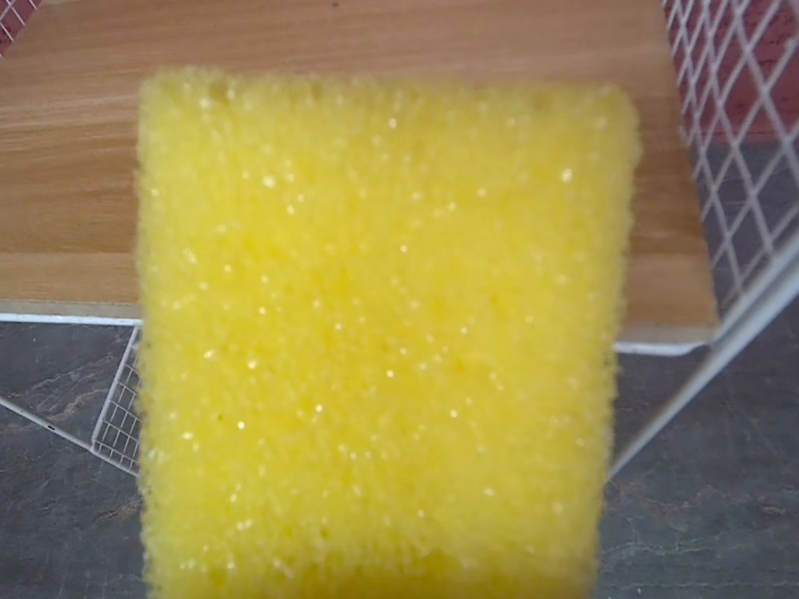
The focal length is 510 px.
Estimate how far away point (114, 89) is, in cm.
21.4
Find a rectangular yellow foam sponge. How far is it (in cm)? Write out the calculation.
Location: (384, 235)
Edge pixels: (144, 432), (609, 441)
Apparent size = sqrt((609 - 144)**2 + (441 - 432)**2) = 465 px
Physical size ~ 5.7 cm
Depth = focal length * physical size / apparent size = 510 * 5.7 / 465 = 6.3 cm
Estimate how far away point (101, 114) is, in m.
0.207
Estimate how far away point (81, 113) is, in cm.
21.1
